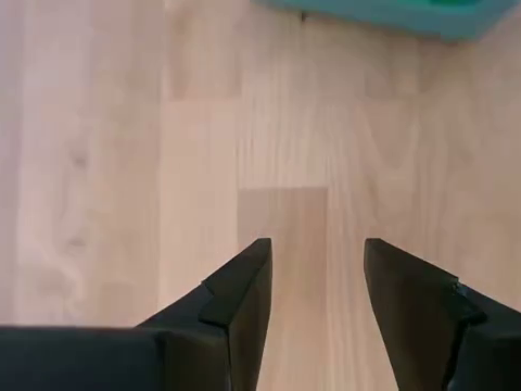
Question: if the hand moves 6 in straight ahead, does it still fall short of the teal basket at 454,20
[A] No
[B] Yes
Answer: A

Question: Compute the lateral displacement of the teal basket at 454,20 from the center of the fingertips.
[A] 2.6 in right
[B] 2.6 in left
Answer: A

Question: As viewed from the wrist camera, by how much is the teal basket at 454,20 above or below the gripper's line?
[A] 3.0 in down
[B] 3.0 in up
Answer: B

